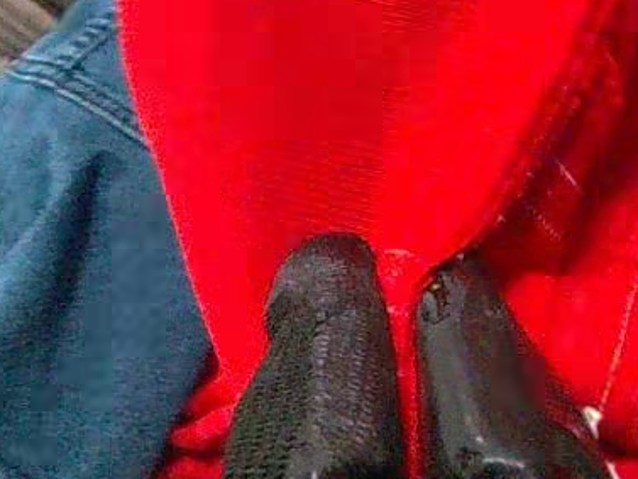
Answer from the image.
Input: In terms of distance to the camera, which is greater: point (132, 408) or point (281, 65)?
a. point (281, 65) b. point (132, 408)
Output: b. point (132, 408)
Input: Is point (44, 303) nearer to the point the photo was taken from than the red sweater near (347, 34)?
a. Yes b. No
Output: b. No
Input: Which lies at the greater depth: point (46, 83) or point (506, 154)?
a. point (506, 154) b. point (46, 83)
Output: b. point (46, 83)
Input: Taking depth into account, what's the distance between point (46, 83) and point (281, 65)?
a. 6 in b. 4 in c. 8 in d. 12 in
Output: c. 8 in
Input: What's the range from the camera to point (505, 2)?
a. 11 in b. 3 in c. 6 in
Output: b. 3 in
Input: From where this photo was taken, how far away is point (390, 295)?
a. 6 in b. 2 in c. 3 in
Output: c. 3 in
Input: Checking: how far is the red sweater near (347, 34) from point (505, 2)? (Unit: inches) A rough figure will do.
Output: 1 in.
